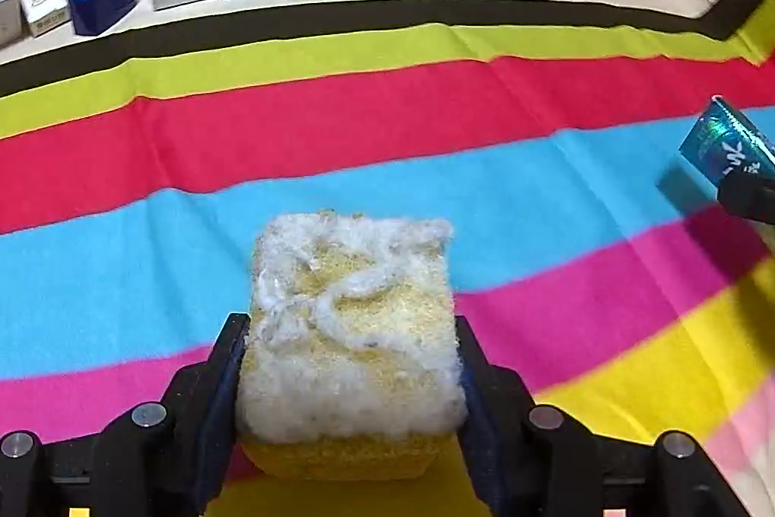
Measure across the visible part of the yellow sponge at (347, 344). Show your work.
Physical size ≈ 4.6 cm
Edge pixels: (246, 344), (456, 344)
Apparent size = 456 − 246 = 210 px
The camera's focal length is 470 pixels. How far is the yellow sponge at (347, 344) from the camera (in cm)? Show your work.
Distance from the camera = focal length × physical size / apparent size = 470 × 4.6 / 210 = 10.3 cm
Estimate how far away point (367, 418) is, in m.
0.09
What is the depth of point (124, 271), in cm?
14.8
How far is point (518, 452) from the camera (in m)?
0.07
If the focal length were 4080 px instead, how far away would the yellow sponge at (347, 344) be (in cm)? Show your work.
Distance from the camera = focal length × physical size / apparent size = 4080 × 4.6 / 210 = 89.4 cm
